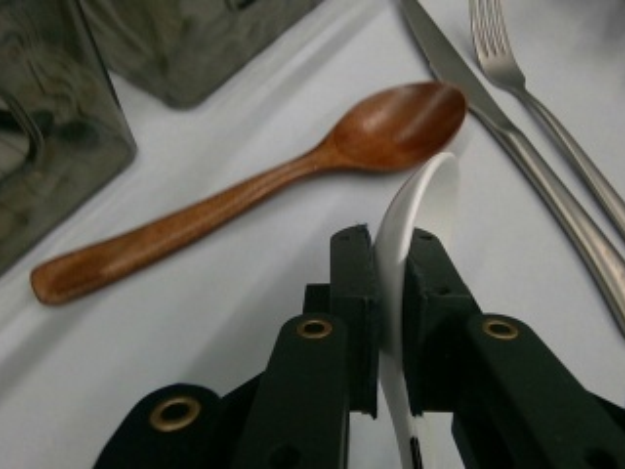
The surface at column 430, row 255 and the wooden spoon at column 250, row 184 differ in depth, and the closer of them is the surface at column 430, row 255.
The fork at column 588, row 169 and the surface at column 389, row 249 sit about 0.15m from each other.
The depth of the knife at column 536, row 167 is 0.19m.
